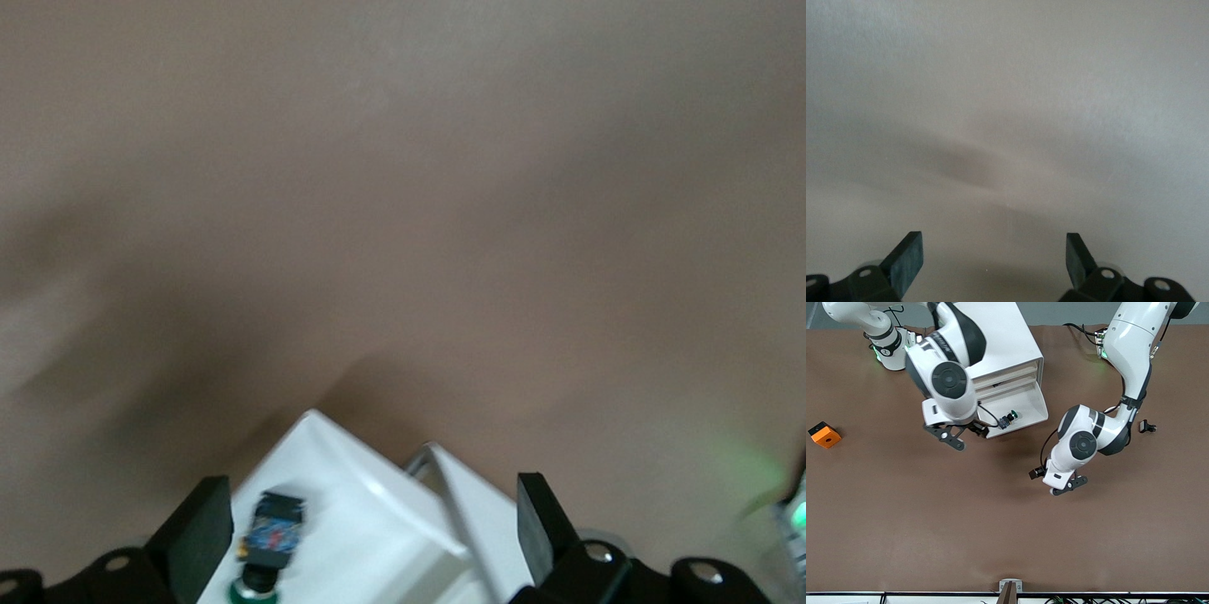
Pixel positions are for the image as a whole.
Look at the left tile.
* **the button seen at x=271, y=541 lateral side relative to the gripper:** Left.
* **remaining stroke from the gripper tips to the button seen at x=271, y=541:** 18.8 centimetres.
